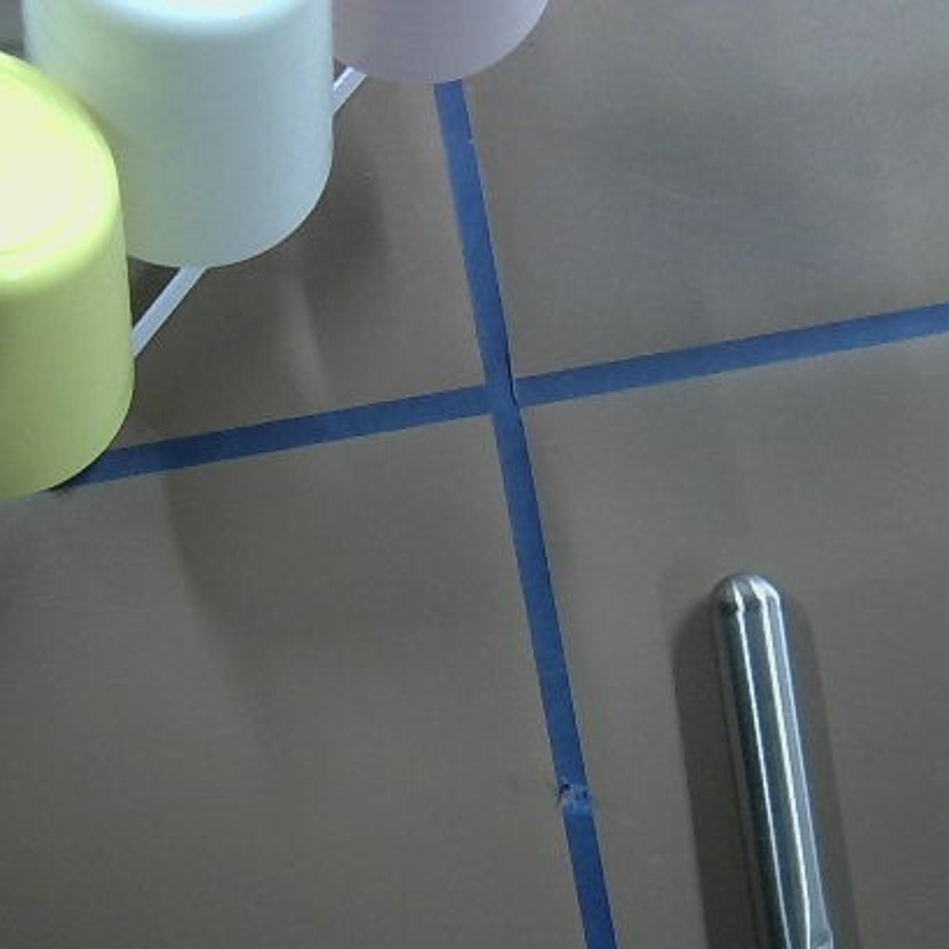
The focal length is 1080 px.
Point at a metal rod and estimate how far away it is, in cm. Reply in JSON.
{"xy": [748, 602], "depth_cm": 33.9}
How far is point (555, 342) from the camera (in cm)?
35.4
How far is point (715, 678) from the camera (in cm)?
35.6
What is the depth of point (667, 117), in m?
0.35
